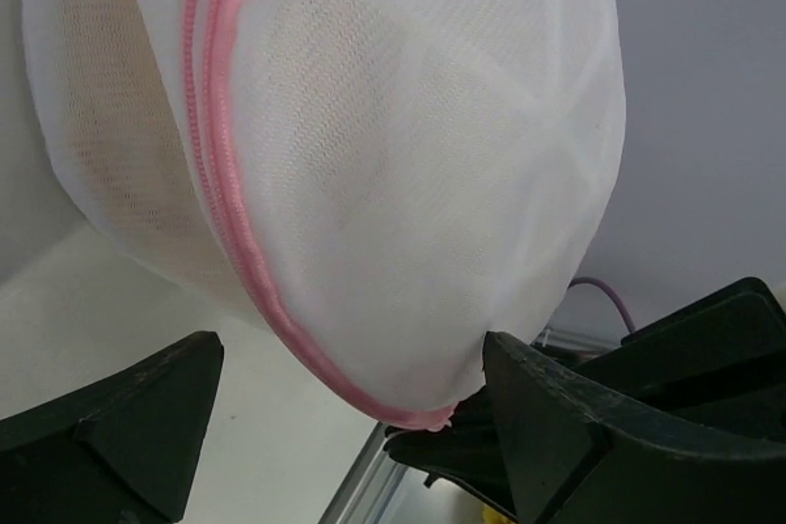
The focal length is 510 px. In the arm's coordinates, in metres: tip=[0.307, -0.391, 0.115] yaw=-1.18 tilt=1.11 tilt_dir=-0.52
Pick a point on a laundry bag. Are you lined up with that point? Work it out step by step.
Laundry bag: pixel (368, 151)
Where the gripper would land if lowered vertically: (138, 284)
Error right in the picture ~ -0.012 m (measured parallel to the ground, though from here the point appears right of the landing spot)
Error up in the picture ~ 0.053 m
Picture right, in the arm's axes = (cos(yaw), sin(yaw)) = (cos(-1.18), sin(-1.18)) = (0.381, -0.925)
Picture up, in the arm's axes = (-sin(yaw), cos(yaw)) = (0.925, 0.381)
Move = error right * picture right + error up * picture up = -0.012 * (0.381, -0.925) + 0.053 * (0.925, 0.381) = (0.044, 0.031) m
New position = tip + move = (0.307, -0.391) + (0.044, 0.031) = (0.351, -0.360) m
Length of the move = sqrt(0.044**2 + 0.031**2) = 0.054 m
Lined up (within 0.02 m)? 0.054 >= 0.02, so no
